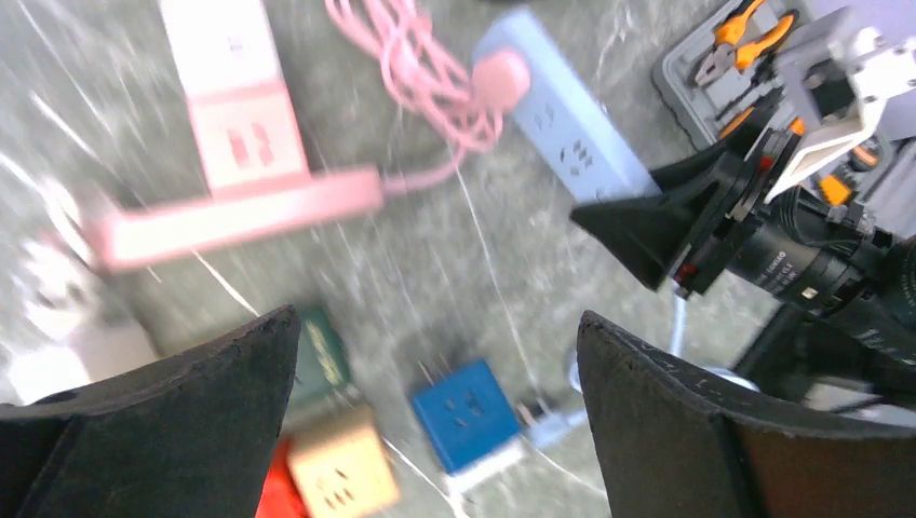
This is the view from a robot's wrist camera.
If the image gets a direction arrow showing which way the gripper must move to reach the pale blue power strip near (561, 118), does it point right or left?
right
Taking image rows numbered from the top, is the row of the blue cube socket near (462, 409) minus the row of the pink plug near (500, 76) negative or positive?
positive
